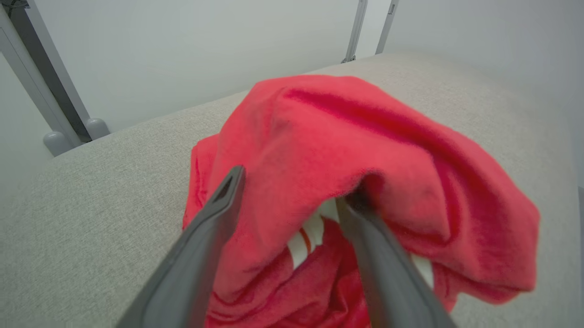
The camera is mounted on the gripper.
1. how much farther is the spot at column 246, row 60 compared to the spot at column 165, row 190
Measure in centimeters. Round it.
49 centimeters
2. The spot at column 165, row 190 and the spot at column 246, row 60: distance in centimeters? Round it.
60 centimeters
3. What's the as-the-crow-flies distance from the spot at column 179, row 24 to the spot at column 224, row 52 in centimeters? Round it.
14 centimeters
